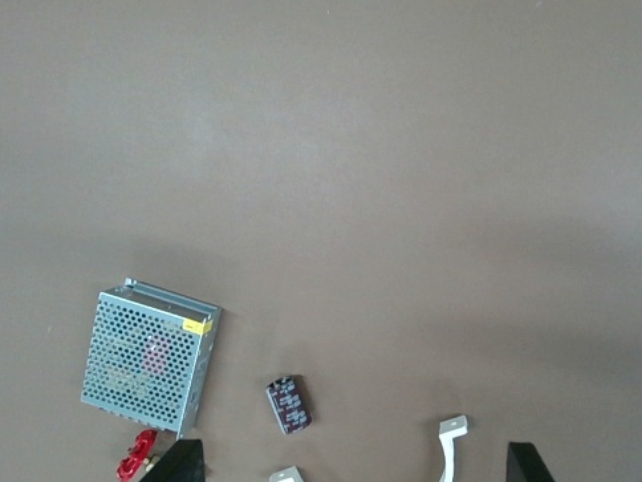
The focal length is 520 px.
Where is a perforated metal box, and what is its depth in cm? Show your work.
Pixel: (154, 332)
Opposite edges: (133, 418), (163, 290)
Apparent size = √((163 − 133)² + (418 − 290)²) = 131 px
Physical size ≈ 12.1 cm
Depth = focal length × physical size ÷ apparent size = 520 × 12.1 ÷ 131 = 48.0 cm
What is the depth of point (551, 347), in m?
0.470
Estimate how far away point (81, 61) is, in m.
0.459
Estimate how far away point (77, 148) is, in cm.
47.2
